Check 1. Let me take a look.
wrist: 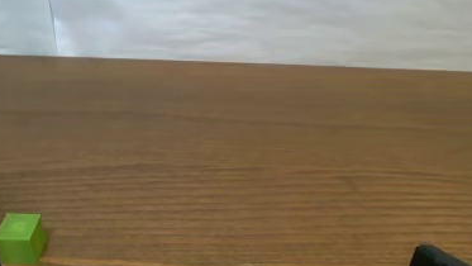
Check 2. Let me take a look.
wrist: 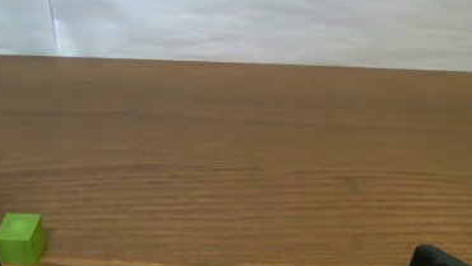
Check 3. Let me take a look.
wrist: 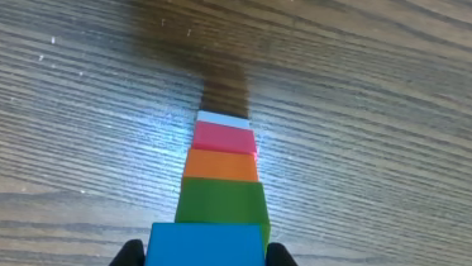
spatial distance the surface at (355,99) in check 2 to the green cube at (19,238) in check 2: 430 mm
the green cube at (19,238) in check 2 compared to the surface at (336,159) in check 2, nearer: the green cube at (19,238) in check 2
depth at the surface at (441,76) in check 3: 206 mm
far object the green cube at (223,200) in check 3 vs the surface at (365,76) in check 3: the surface at (365,76) in check 3
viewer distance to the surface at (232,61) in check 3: 199 mm
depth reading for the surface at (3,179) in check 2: 371 mm
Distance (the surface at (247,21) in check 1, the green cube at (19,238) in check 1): 433 mm
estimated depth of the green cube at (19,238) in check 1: 282 mm
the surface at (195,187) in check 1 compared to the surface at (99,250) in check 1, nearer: the surface at (99,250) in check 1
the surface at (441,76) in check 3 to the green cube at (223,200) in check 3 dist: 137 mm
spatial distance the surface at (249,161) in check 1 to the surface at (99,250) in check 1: 176 mm
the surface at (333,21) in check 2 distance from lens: 608 mm
